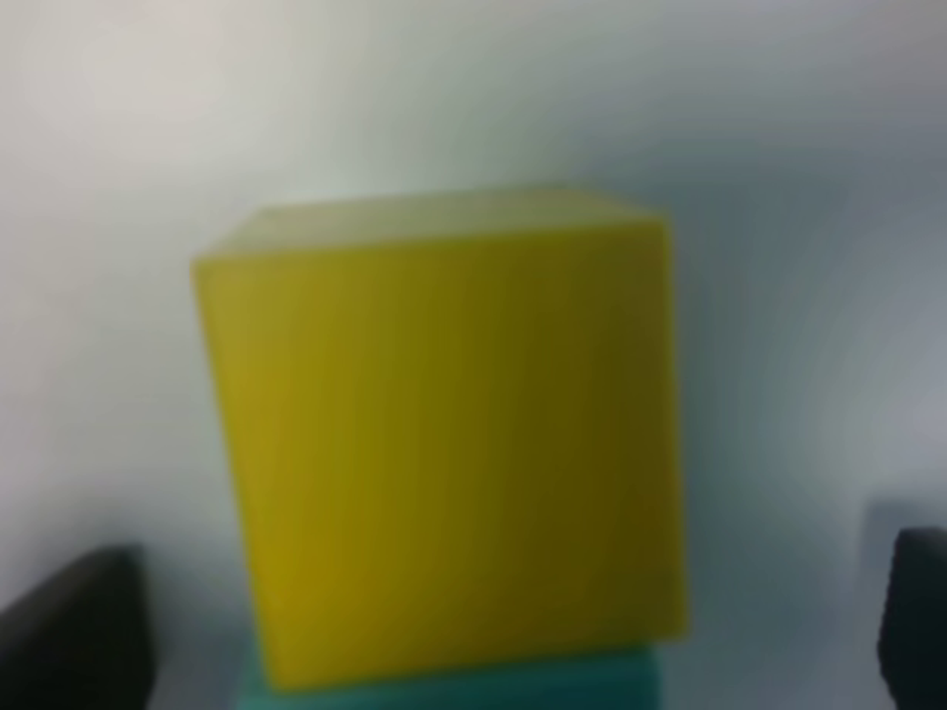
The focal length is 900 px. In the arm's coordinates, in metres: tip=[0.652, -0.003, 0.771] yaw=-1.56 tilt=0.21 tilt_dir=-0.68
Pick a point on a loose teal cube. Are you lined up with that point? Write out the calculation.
Loose teal cube: pixel (444, 688)
Spot straight below the gripper: (488, 564)
Offset right in the picture ≈ -0.011 m
Offset up in the picture ≈ 0.005 m (measured in the arm's xy plane; from this camera angle, the point appears below the landing spot)
Picture right, in the arm's axes = (cos(yaw), sin(yaw)) = (cos(-1.56), sin(-1.56)) = (0.011, -1.000)
Picture up, in the arm's axes = (-sin(yaw), cos(yaw)) = (1.000, 0.011)
Move = offset right × picture right + offset up × picture up = -0.011 × (0.011, -1.000) + 0.005 × (1.000, 0.011) = (0.005, 0.011) m
New position = tip + move = (0.652, -0.003) + (0.005, 0.011) = (0.657, 0.008) m
Distance to move = √(0.005² + 0.011²) = 0.012 m
Lined up (within 0.02 m)? 0.012 < 0.02, so yes
